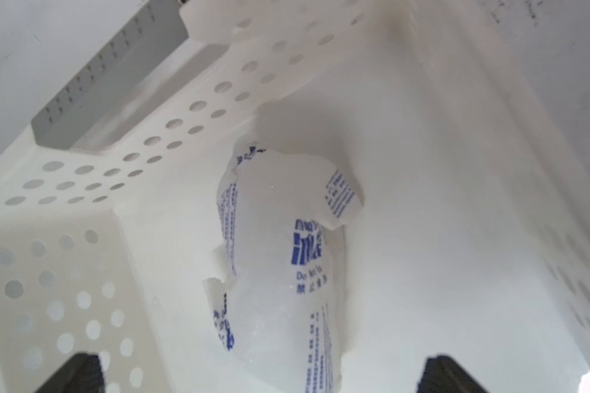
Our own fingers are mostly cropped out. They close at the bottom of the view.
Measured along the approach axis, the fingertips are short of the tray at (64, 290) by 84 millimetres.
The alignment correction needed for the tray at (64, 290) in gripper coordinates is 95 millimetres left and 58 millimetres down.
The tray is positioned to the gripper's left.
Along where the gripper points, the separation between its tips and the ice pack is 55 millimetres.
